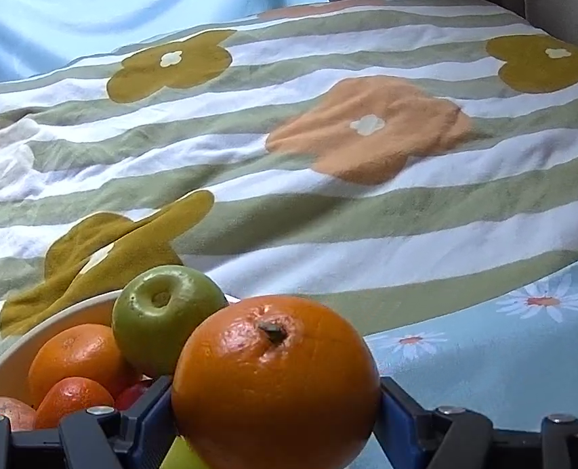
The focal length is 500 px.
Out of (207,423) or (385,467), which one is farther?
(385,467)

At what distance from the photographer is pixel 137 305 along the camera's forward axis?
0.672ft

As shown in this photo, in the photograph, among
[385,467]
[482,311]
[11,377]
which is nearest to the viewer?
[385,467]

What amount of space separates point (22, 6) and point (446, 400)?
60.48 inches

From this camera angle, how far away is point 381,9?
3.265ft

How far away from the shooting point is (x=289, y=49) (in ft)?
3.027

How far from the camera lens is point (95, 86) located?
959 mm

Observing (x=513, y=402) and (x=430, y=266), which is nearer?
(x=513, y=402)

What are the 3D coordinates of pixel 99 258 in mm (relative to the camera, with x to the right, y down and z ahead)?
(-229, 28, 585)

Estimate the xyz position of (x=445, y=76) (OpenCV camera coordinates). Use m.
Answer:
(0.263, -0.269, 0.796)

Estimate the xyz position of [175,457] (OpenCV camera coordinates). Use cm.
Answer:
(-4.1, 8.1, 16.8)

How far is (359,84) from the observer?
31.17 inches

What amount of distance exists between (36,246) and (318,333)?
66.0cm

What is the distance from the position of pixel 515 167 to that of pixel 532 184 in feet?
0.122

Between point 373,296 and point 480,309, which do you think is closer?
point 480,309

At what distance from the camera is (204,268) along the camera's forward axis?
1.832ft

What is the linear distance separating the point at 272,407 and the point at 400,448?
3.0cm

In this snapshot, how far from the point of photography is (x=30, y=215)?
720 millimetres

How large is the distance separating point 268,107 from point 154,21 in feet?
2.491

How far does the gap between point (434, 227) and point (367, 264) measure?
92 mm

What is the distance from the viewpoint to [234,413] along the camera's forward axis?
0.109m

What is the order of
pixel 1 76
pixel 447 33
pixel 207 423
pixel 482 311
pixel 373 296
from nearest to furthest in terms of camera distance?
pixel 207 423
pixel 482 311
pixel 373 296
pixel 447 33
pixel 1 76

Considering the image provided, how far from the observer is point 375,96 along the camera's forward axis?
0.749 m
